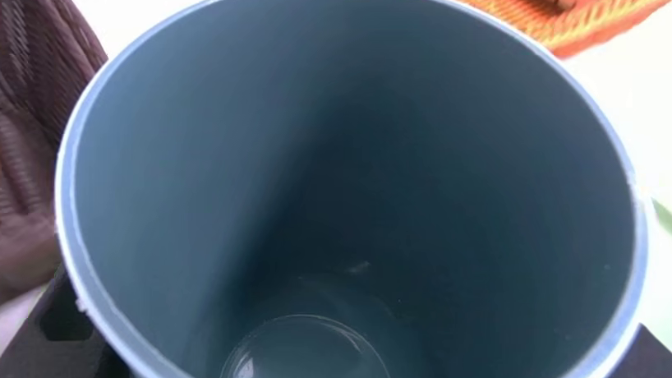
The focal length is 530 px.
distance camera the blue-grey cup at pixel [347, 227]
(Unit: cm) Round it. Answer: 14 cm
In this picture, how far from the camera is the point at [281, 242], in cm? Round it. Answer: 15 cm
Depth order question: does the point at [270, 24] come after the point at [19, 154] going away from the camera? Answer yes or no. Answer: no
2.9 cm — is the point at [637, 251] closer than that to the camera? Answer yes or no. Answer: no
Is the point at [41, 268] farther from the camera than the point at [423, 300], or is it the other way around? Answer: the point at [41, 268]
